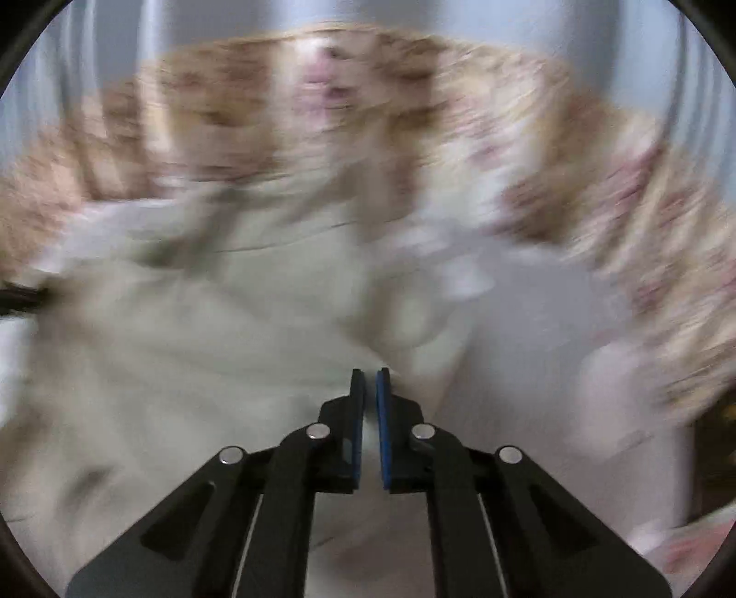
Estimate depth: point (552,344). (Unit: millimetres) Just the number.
218
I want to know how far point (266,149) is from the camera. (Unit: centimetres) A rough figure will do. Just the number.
41
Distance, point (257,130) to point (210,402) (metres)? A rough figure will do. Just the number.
0.42
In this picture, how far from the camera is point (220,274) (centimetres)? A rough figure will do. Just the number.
21
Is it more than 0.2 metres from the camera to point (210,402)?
no
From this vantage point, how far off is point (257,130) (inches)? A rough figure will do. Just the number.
15
